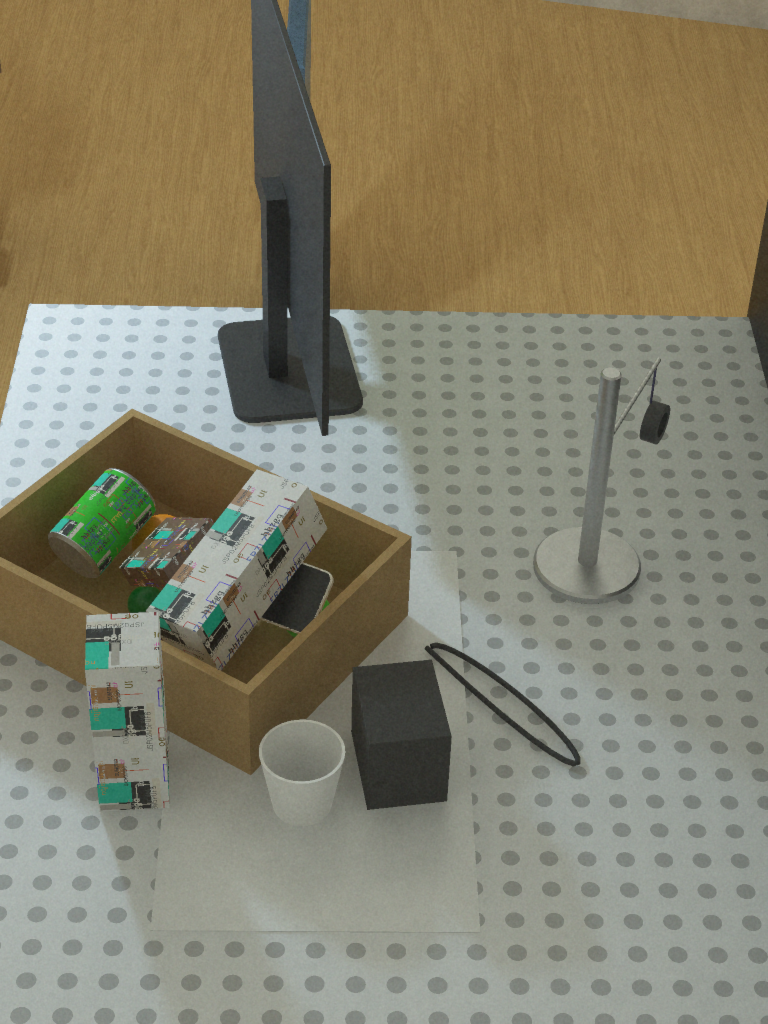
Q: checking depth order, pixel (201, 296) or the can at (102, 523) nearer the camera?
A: The can at (102, 523).
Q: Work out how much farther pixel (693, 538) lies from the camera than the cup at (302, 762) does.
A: 0.33 meters.
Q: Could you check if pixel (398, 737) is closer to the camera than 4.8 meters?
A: Yes.
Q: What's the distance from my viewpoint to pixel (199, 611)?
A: 1.99 meters.
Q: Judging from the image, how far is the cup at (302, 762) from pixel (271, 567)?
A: 0.21 meters.
